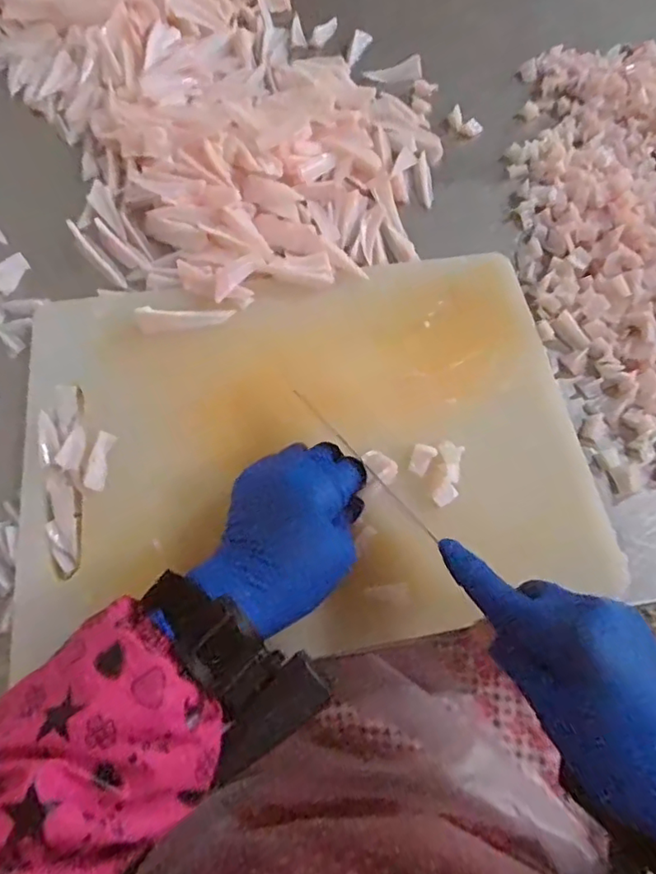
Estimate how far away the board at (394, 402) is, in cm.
38.6
